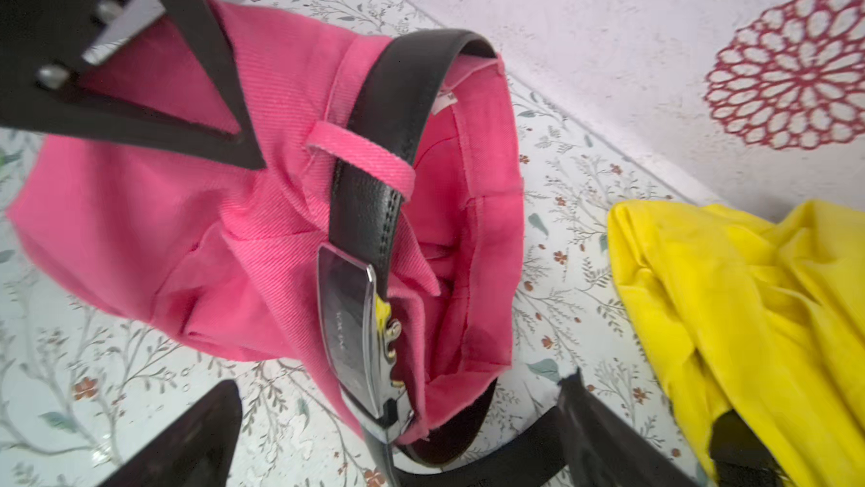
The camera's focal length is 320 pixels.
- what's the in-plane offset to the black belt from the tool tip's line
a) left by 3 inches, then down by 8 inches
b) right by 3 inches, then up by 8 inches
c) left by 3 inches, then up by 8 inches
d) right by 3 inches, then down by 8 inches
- d
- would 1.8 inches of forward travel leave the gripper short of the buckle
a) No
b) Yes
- a
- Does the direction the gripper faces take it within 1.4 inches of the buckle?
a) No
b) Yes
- b
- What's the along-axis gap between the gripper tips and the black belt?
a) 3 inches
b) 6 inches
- a
